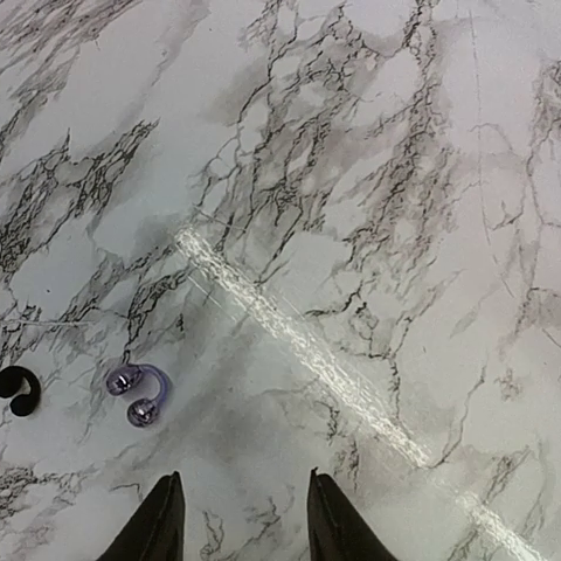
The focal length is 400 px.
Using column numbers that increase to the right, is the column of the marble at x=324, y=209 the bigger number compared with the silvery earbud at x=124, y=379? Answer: Yes.
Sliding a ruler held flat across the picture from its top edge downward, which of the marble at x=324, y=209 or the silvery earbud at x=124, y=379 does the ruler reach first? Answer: The marble.
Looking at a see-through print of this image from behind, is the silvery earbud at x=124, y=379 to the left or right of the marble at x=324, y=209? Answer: Right.
